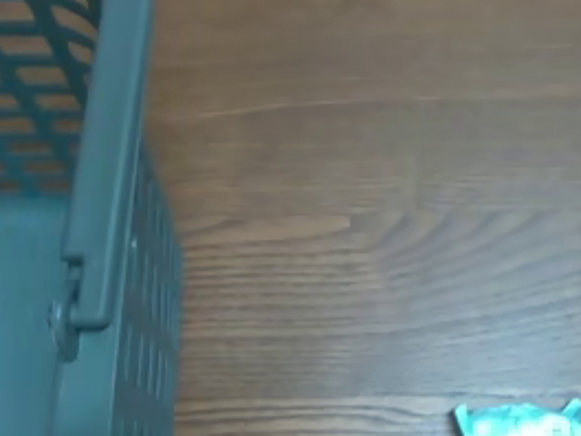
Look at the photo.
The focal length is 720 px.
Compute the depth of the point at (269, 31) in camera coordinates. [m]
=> 0.552 meters
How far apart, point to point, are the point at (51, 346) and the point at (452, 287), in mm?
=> 264 millimeters
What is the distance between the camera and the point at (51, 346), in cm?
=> 47.3 centimeters
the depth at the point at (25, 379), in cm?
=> 46.7 centimeters
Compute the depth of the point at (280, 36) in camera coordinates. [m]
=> 0.551 meters
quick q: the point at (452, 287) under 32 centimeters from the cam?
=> no
